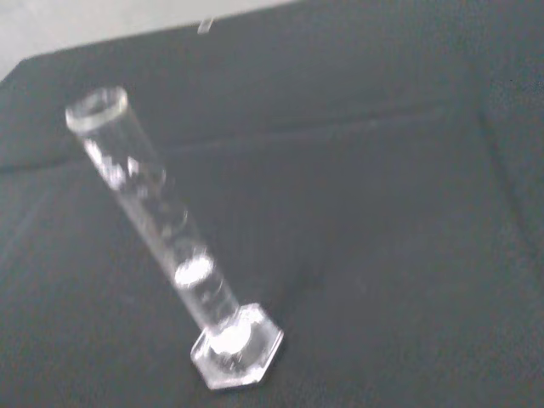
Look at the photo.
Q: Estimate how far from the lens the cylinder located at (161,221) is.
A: about 257 millimeters
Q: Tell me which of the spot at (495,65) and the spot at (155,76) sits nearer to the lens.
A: the spot at (495,65)
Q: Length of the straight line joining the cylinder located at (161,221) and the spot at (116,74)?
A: about 550 millimeters
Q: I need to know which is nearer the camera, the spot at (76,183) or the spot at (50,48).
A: the spot at (76,183)
